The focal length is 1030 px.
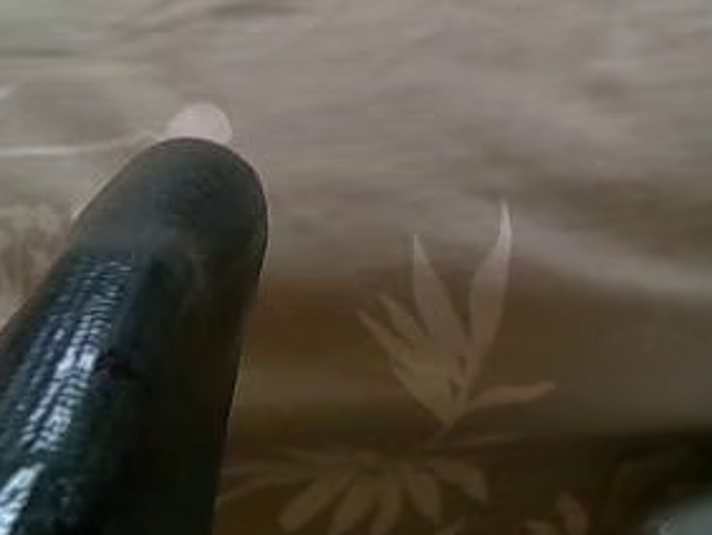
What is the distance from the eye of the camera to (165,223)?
0.268 ft

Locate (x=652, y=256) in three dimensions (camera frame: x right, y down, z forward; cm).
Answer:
(8.5, -0.3, 28.9)

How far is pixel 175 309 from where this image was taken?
2.84 inches

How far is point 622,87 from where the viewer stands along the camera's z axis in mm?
299

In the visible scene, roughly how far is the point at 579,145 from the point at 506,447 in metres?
0.10

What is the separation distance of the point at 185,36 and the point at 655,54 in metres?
0.15

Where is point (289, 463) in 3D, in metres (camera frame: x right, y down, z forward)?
(-0.022, 0.064, 0.351)

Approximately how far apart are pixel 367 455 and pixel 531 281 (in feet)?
0.28

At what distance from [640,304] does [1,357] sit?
24.7 centimetres

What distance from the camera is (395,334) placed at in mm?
304

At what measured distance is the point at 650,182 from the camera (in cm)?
29.0

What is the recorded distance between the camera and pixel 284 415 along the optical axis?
32.1 centimetres

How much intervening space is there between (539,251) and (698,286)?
0.05 meters

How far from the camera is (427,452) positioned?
33.5 centimetres

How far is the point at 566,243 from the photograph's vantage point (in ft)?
0.96

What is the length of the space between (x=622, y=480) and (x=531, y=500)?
0.04 meters

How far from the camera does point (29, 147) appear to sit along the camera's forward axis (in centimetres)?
32.8

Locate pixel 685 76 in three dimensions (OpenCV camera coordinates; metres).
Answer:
(0.099, -0.057, 0.296)
